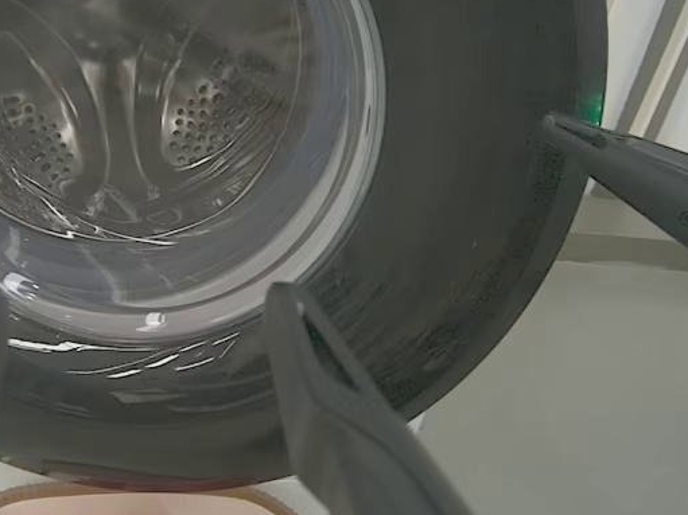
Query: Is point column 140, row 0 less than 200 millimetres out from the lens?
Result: no
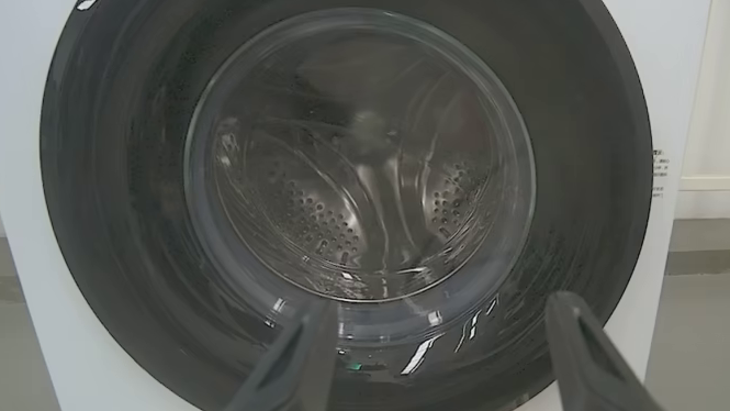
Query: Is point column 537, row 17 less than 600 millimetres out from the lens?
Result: yes
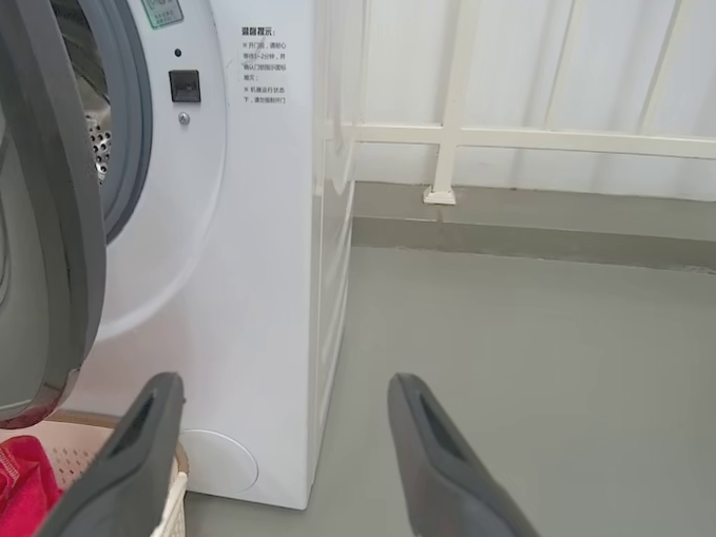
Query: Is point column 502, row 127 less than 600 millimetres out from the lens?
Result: no
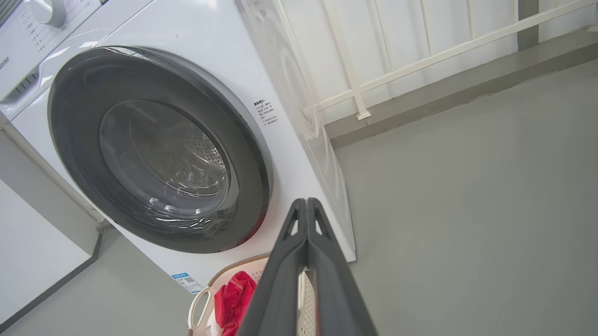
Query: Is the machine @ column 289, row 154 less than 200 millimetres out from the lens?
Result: no
